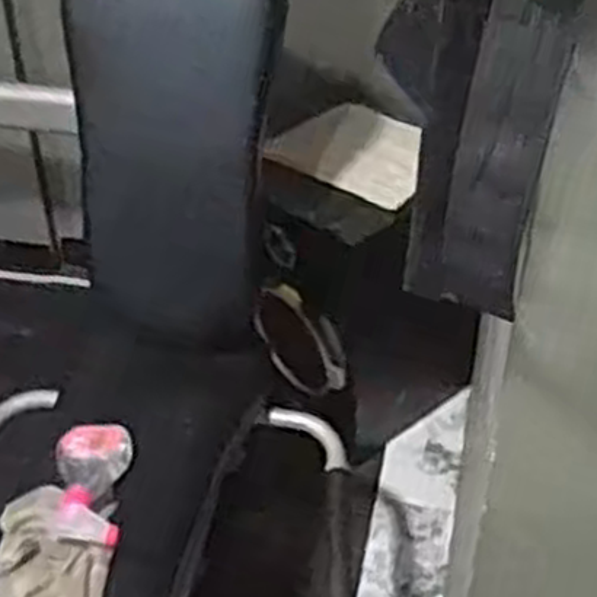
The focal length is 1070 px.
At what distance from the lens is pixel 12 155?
7.552 ft

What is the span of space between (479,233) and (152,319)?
119.8 centimetres

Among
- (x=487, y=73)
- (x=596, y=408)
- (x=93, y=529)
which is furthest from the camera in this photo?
(x=93, y=529)

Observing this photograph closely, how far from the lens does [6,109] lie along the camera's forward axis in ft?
7.346

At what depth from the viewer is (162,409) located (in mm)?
1661

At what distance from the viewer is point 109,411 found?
1642 mm

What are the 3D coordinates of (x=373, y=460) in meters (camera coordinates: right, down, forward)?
(0.146, 0.311, 2.106)

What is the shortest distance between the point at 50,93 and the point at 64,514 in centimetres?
118.2

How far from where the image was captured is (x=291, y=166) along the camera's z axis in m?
1.701

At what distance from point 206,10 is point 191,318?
46.2 cm

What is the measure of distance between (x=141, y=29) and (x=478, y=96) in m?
1.143

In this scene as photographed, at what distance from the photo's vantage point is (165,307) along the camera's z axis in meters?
1.637

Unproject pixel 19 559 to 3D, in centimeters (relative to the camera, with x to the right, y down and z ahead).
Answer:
(-33.4, 31.1, 133.7)

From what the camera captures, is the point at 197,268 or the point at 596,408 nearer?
the point at 596,408

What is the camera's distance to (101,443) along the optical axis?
1.463 metres

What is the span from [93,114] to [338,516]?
2.188 feet

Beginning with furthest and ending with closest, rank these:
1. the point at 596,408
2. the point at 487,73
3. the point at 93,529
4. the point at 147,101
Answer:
1. the point at 147,101
2. the point at 93,529
3. the point at 596,408
4. the point at 487,73

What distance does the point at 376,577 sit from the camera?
1905mm

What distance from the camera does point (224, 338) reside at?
1.671 m

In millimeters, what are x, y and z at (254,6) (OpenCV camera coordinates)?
(-64, -420, 1518)

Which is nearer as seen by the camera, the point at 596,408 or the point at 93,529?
the point at 596,408

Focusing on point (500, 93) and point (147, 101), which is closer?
point (500, 93)

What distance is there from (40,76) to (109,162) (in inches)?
29.77
